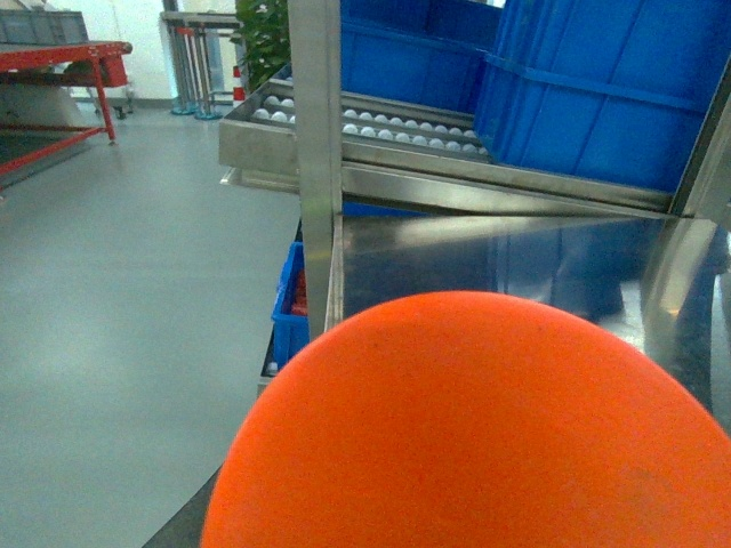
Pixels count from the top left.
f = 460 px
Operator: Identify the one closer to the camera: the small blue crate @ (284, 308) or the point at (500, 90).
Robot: the point at (500, 90)
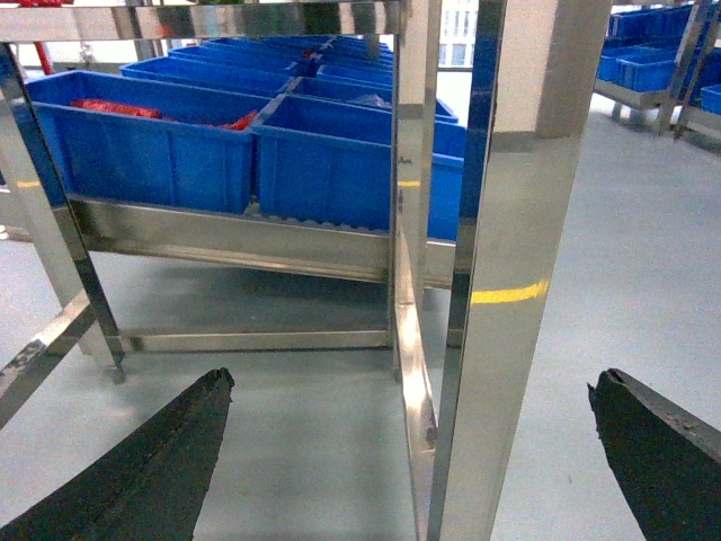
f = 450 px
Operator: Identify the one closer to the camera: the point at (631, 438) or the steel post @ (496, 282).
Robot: the point at (631, 438)
